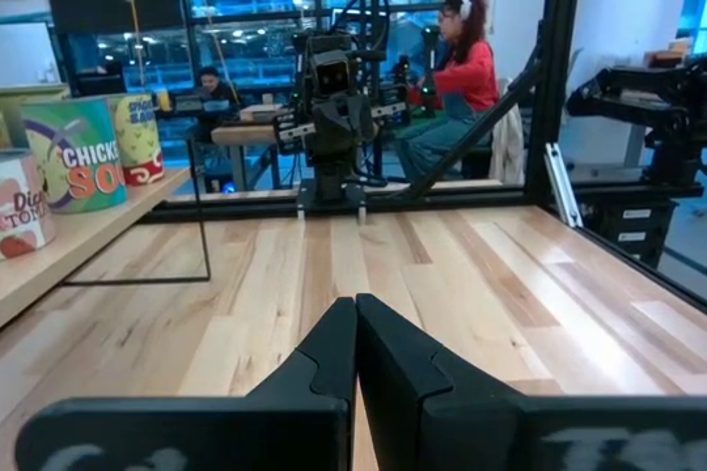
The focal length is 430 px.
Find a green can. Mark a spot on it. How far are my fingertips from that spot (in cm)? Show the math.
Where the fingertips would meet: pixel (352, 314), depth ≈ 11.0 cm
Green can: pixel (68, 124), depth ≈ 31.7 cm
Forward = object depth - fingertip depth = 31.7 - 11.0 = 20.7 cm
Right of the fingertips ≈ -19.4 cm
Down from the fingertips ≈ -10.6 cm
Straight-line distance = sqrt(forward^2 + right^2 + down^2) = sqrt(20.7^2 + (-19.4)^2 + (-10.6)^2) = 30.3 cm
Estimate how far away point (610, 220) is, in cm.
74.4
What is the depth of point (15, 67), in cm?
418.9
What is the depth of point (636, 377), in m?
0.341
